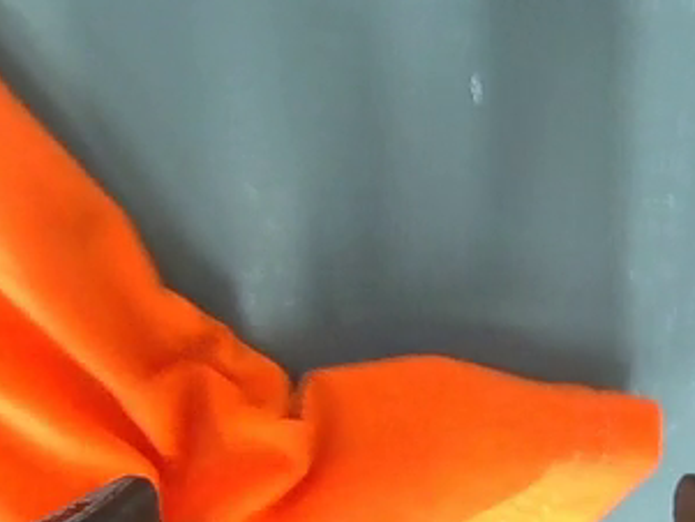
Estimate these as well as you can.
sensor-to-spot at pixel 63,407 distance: 15.9cm
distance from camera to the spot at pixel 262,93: 15.4cm
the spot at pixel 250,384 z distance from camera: 16.7cm
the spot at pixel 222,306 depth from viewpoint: 16.8cm
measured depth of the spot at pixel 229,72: 15.3cm
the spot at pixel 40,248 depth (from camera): 15.4cm
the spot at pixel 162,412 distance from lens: 16.1cm
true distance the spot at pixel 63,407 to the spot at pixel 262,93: 6.3cm
